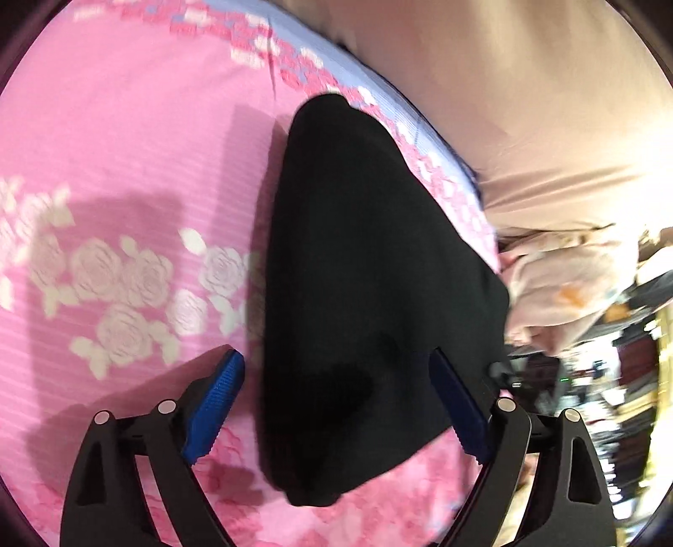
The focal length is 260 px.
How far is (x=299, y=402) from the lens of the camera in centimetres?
11.5

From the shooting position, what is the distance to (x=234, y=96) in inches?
4.84

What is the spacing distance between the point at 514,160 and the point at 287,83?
466 mm

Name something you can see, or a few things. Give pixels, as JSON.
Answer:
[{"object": "pink rose bedsheet", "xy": [126, 147]}, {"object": "black pants", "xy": [370, 252]}]

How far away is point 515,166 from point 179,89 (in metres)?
0.58

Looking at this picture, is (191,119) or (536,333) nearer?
(191,119)

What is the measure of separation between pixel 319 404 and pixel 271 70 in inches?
9.34

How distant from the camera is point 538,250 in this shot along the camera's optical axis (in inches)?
22.99

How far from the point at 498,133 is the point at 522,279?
0.46 meters

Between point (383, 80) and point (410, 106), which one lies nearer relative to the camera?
point (383, 80)

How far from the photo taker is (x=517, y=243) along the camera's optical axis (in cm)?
62.9

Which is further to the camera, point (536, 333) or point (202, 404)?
point (536, 333)

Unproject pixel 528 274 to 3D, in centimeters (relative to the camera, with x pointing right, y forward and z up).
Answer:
(55.2, 61.2, 2.4)

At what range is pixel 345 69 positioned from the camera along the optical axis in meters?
0.25

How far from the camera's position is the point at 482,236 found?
54.9 cm

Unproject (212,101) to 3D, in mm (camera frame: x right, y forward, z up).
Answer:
(-73, 110, 105)

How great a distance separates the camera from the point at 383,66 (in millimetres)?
290

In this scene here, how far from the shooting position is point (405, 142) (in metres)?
0.32
